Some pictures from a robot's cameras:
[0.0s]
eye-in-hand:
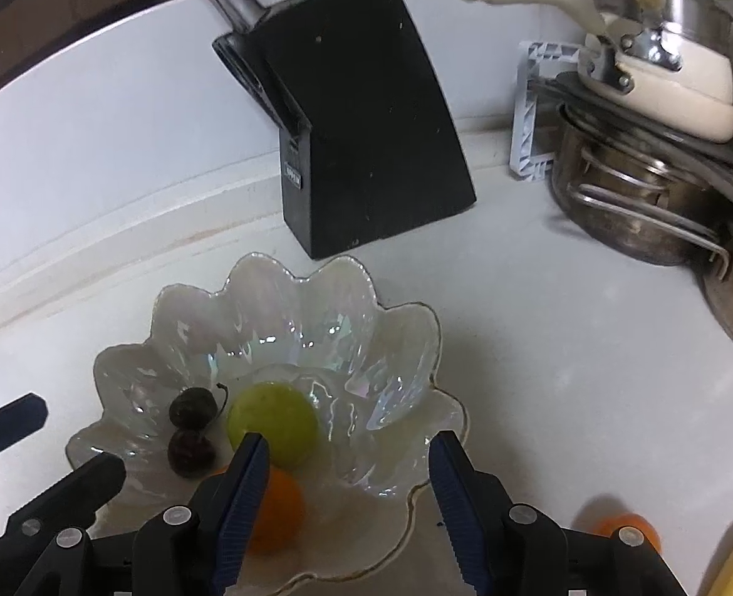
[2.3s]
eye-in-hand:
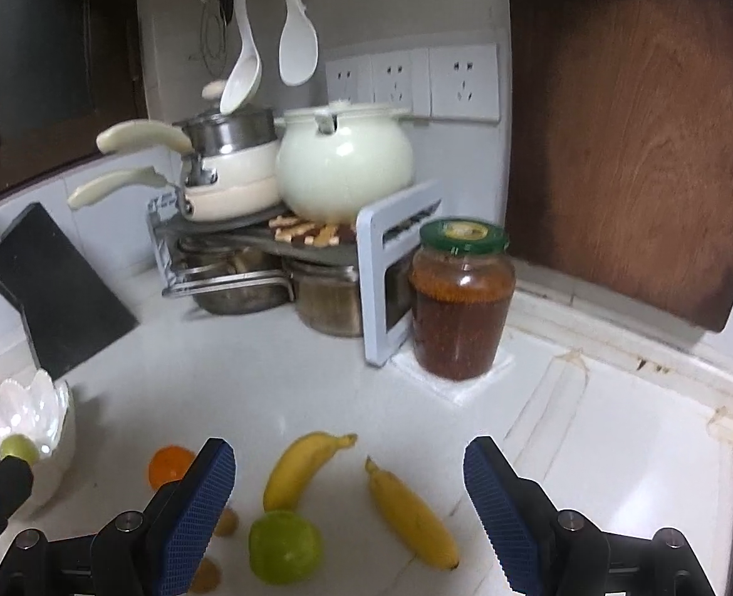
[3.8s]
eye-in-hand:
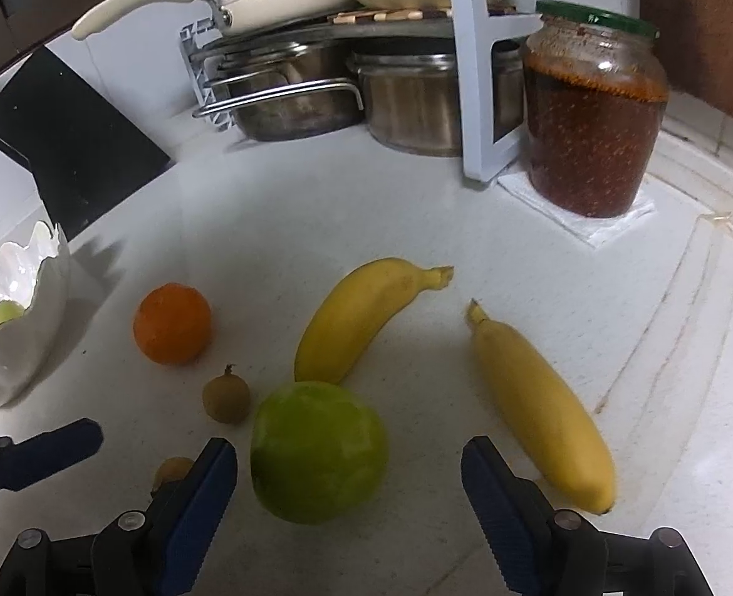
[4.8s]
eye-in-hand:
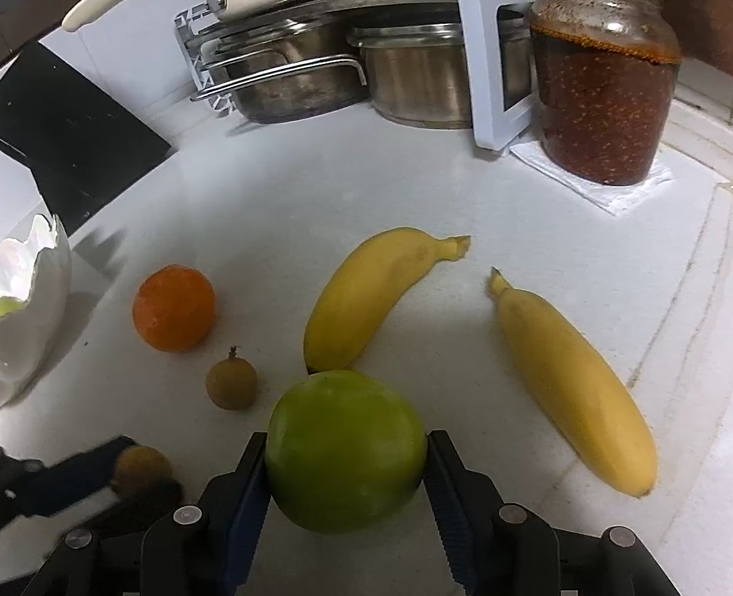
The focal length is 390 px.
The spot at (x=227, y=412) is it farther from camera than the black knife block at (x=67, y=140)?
no
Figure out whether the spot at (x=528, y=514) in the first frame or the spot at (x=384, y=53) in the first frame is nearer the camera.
the spot at (x=528, y=514) in the first frame
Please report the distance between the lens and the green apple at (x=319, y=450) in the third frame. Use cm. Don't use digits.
eleven centimetres
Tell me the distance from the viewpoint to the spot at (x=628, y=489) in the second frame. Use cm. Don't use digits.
twenty-four centimetres
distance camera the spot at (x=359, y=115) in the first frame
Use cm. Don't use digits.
twenty-six centimetres
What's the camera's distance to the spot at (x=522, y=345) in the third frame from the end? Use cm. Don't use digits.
forty-three centimetres
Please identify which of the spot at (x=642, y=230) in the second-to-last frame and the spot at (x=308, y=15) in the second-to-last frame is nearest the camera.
the spot at (x=642, y=230) in the second-to-last frame
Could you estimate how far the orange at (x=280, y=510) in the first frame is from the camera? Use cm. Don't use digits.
fourteen centimetres
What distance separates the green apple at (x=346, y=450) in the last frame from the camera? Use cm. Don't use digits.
nine centimetres
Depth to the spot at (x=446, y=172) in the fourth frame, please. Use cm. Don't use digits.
twenty-six centimetres
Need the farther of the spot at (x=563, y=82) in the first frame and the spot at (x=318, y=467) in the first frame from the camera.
the spot at (x=563, y=82) in the first frame
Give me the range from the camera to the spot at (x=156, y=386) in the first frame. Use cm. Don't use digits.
twenty-one centimetres
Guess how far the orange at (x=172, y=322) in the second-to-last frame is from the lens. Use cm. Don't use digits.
eighteen centimetres
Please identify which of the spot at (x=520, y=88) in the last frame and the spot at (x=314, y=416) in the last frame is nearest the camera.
the spot at (x=314, y=416) in the last frame
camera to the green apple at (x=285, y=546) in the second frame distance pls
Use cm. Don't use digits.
nineteen centimetres
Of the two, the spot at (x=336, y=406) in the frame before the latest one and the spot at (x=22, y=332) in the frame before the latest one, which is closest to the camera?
the spot at (x=336, y=406) in the frame before the latest one
